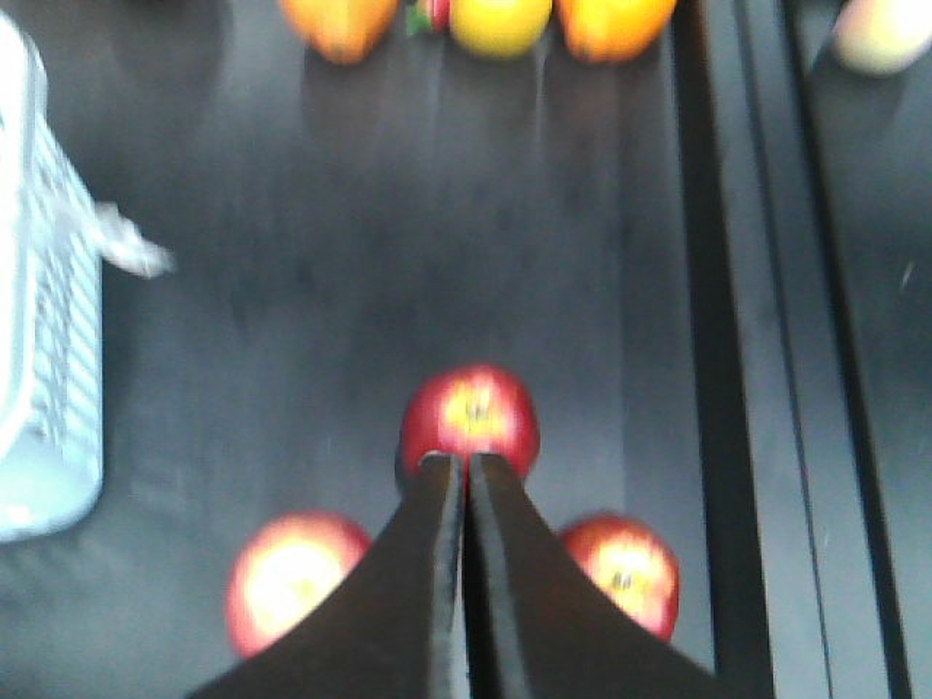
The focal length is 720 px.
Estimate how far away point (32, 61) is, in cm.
35.2
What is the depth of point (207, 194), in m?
0.508
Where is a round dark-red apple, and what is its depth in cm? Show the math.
Pixel: (469, 408)
Edge pixels: (405, 414), (537, 422)
Apparent size = sqrt((537 - 405)**2 + (422 - 414)**2) = 132 px
True size ~ 6.9 cm
Depth = focal length * true size / apparent size = 720 * 6.9 / 132 = 37.6 cm
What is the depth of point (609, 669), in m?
0.063
